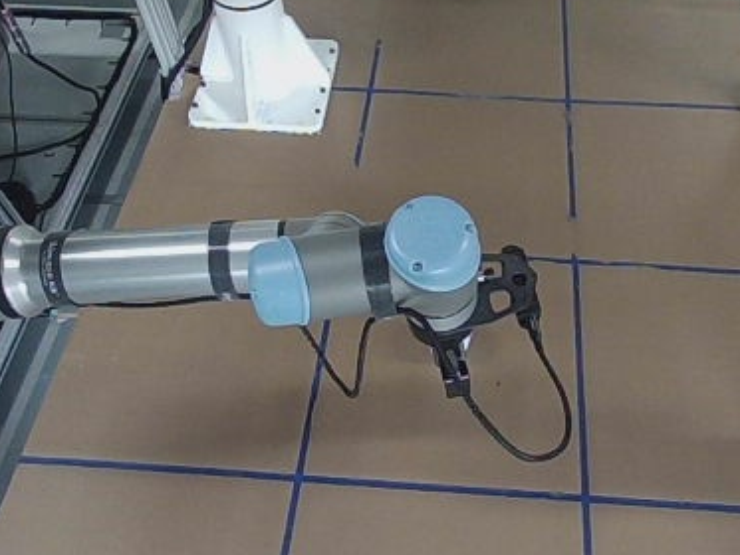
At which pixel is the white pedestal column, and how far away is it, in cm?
(256, 70), 137.1 cm
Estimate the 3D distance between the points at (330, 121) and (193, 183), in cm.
28.6
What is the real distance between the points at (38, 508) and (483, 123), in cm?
98.7
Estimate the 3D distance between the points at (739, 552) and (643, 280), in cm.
44.2
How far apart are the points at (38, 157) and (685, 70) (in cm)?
198.9
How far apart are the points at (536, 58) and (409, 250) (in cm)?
108.8
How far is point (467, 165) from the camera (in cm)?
136.3
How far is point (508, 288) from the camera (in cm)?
73.2
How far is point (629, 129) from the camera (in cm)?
142.1
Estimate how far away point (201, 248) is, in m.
0.723
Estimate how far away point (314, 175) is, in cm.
134.9
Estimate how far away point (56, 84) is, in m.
2.561
